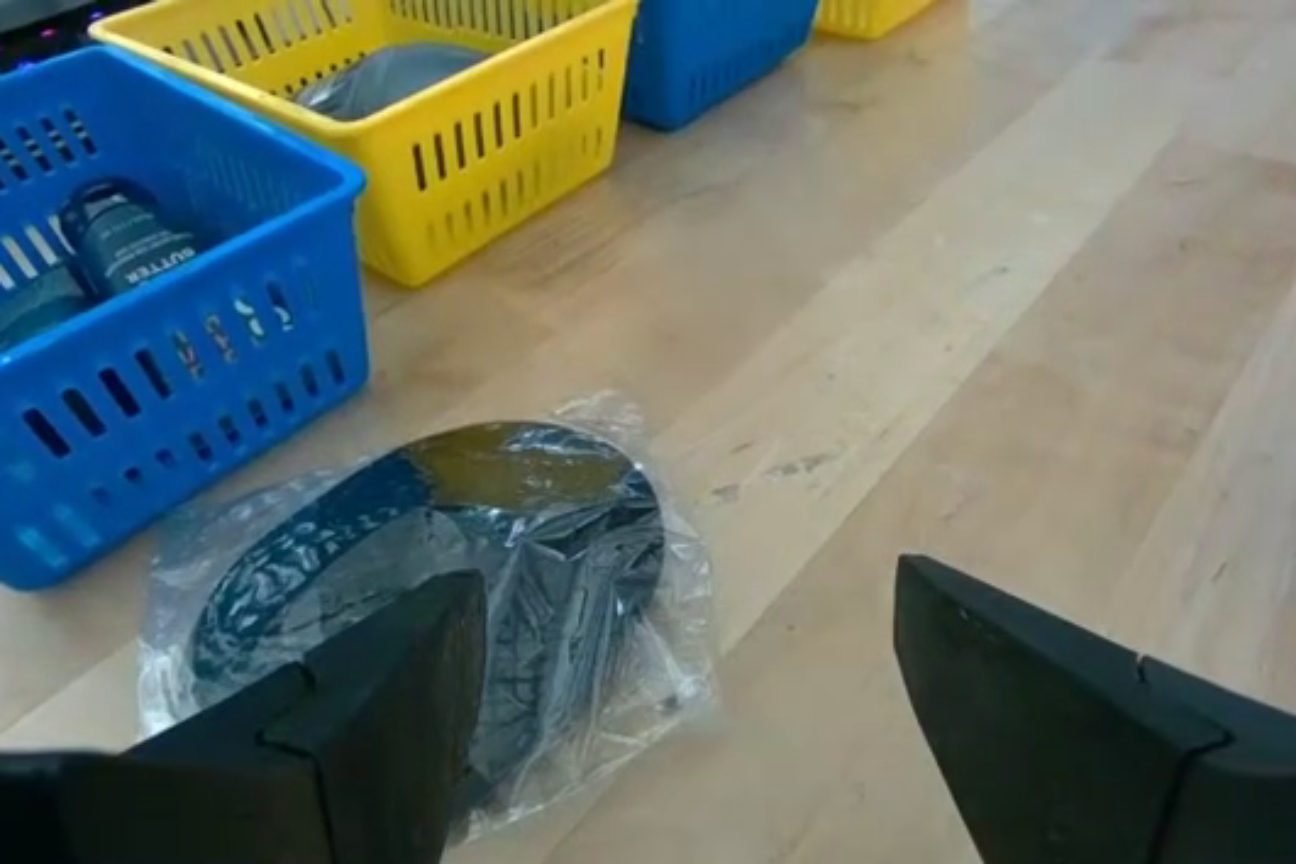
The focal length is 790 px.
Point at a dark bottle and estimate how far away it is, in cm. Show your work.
Location: (130, 247)
Edges: (77, 252), (160, 210)
Size in pixels = √((160 - 77)² + (252 - 210)²) = 93 px
Real size ≈ 2.6 cm
Depth = focal length · real size / size in pixels = 790 · 2.6 / 93 = 22.1 cm
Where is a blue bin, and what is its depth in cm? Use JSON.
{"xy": [15, 462], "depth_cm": 14.6}
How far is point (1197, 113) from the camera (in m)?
0.259
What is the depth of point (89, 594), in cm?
16.6
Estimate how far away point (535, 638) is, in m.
0.139
